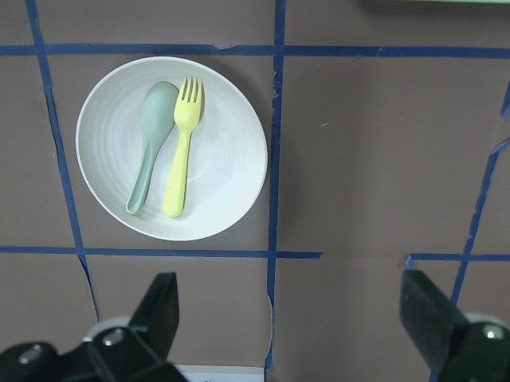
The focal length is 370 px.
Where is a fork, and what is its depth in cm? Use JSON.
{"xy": [188, 107], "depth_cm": 37.3}
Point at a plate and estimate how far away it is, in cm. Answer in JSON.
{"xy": [227, 166], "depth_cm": 41.2}
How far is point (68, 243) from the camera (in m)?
0.458
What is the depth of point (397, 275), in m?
0.468
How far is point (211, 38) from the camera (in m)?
0.365
